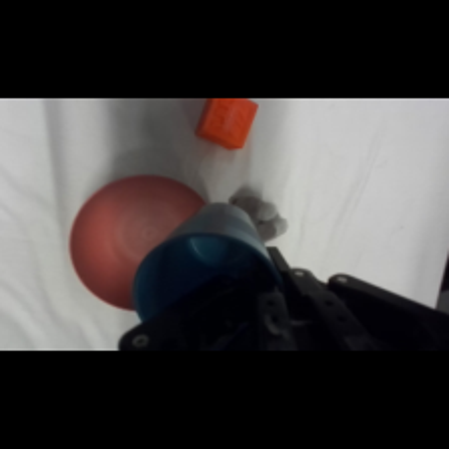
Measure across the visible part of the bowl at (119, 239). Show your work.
Real span ≈ 16.0 cm
Edge pixels: (87, 288), (162, 176)
Span in pixels = sqrt((162 - 87)^2 + (288 - 176)^2) = 135 px
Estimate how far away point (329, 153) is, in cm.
39.7
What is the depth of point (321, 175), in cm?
40.4
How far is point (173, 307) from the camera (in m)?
0.097
